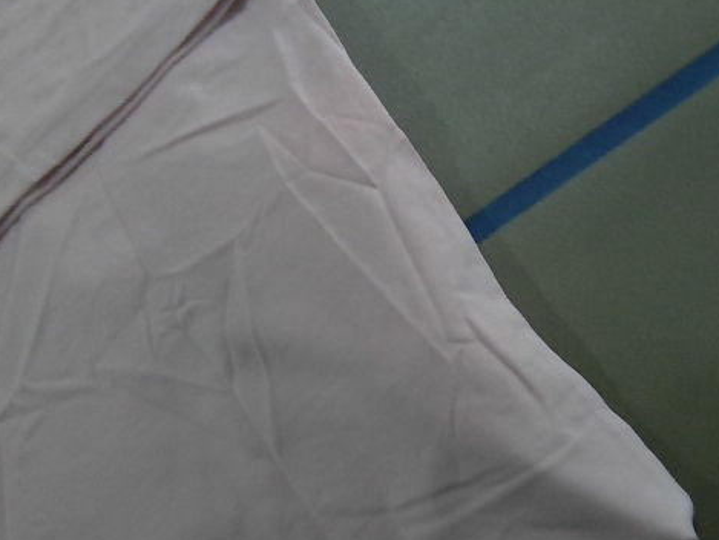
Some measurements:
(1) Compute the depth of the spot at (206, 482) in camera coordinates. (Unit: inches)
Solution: In camera coordinates, the spot at (206, 482) has a depth of 10.1 in.
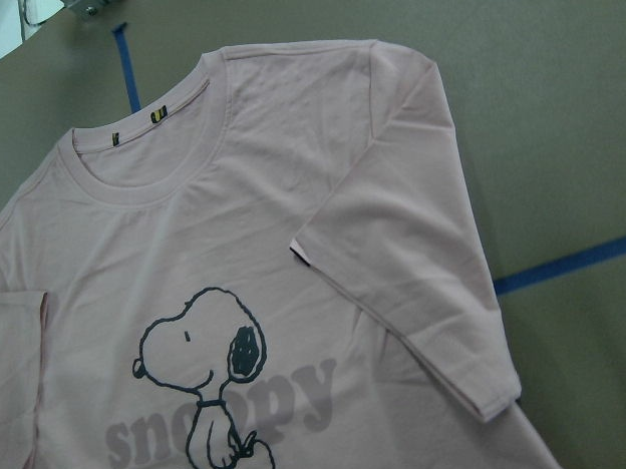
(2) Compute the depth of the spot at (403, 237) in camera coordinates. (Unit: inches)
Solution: In camera coordinates, the spot at (403, 237) has a depth of 12.4 in.
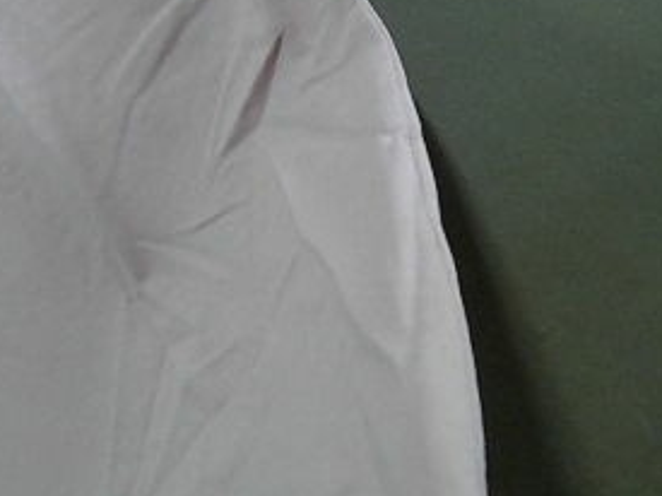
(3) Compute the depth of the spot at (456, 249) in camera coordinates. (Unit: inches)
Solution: In camera coordinates, the spot at (456, 249) has a depth of 12.7 in.
